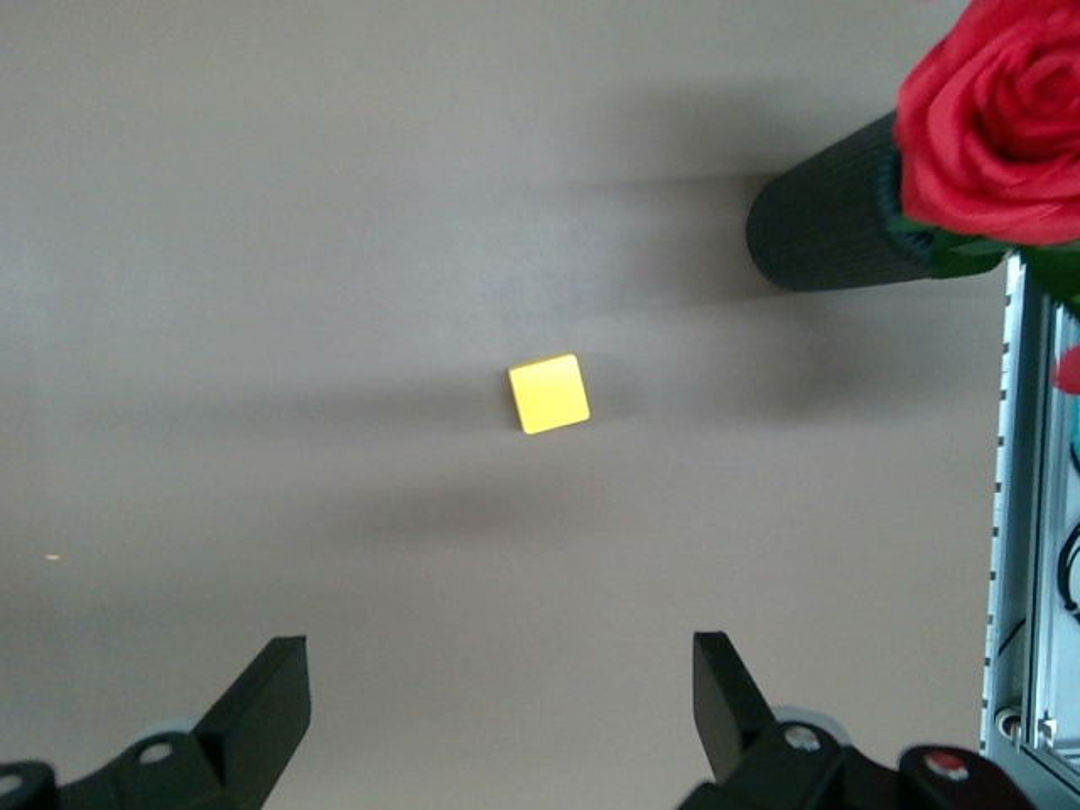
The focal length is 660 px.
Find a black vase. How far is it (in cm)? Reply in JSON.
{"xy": [827, 221], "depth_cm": 39.2}
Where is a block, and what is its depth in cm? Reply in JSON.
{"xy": [549, 394], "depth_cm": 47.9}
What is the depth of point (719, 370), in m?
0.531
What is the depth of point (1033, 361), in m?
0.540
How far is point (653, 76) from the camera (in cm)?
50.5
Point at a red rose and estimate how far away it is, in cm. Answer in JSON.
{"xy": [994, 102], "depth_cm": 25.5}
